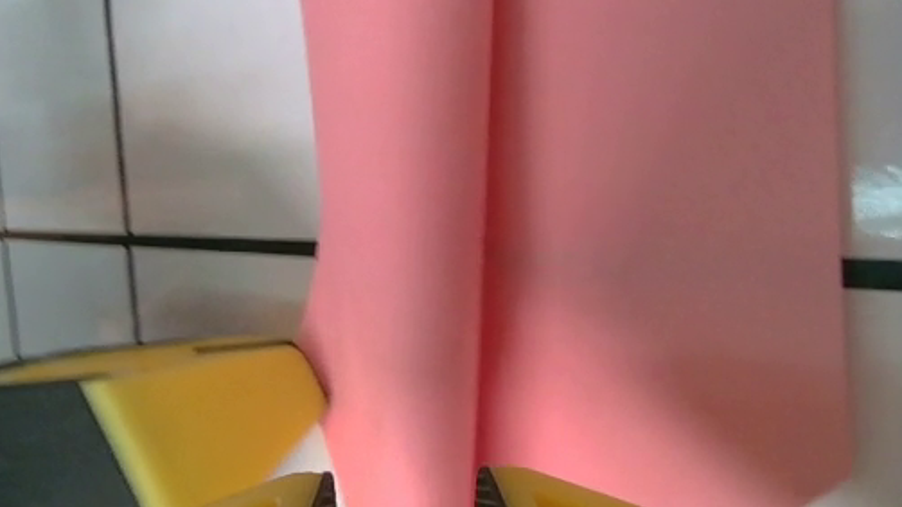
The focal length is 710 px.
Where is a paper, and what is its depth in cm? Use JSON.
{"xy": [577, 103], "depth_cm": 11.2}
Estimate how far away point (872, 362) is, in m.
0.090
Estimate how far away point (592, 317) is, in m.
0.115
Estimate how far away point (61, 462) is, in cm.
11.8
